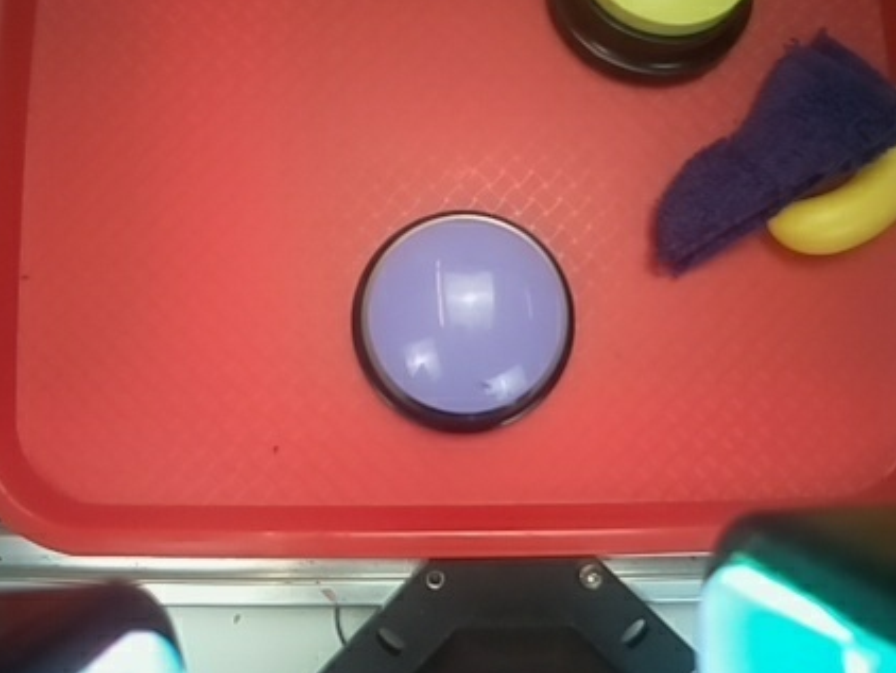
Do you know how wide the button is? Answer in cm. Round it.
8
Estimate how far from the lens the tray is. Answer in cm. Round it.
29
